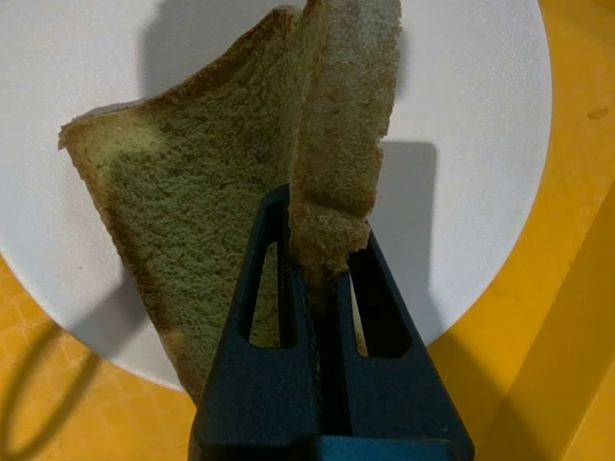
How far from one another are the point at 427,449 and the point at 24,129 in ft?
0.481

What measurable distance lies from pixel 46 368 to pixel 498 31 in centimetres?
20.6

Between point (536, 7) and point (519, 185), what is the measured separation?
2.44 inches

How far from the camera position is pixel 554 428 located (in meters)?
0.213

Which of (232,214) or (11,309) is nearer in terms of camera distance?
(232,214)

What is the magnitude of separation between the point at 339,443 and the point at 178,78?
0.431 ft

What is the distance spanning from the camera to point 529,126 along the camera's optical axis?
18.5 centimetres

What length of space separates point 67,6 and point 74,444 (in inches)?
6.35

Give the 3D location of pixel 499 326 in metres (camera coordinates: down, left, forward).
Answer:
(0.042, -0.083, 0.223)

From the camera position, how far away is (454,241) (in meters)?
0.192

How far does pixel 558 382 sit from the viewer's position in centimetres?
21.7

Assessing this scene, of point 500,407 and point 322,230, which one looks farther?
point 500,407

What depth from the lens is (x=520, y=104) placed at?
18.3 centimetres

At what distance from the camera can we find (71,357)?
0.178 m

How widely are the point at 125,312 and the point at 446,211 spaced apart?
124 millimetres

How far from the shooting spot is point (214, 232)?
146 mm

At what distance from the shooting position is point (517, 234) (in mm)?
194

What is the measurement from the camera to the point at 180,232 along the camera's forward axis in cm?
14.5

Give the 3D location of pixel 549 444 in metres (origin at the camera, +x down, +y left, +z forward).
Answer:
(0.089, -0.100, 0.213)

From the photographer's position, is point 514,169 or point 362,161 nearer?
point 362,161

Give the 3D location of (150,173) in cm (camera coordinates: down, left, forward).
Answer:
(-1.7, 4.8, 14.3)

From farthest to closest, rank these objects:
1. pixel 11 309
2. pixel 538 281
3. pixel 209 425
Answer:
pixel 538 281 > pixel 11 309 > pixel 209 425

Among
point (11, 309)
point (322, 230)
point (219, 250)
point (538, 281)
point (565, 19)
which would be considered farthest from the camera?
point (538, 281)
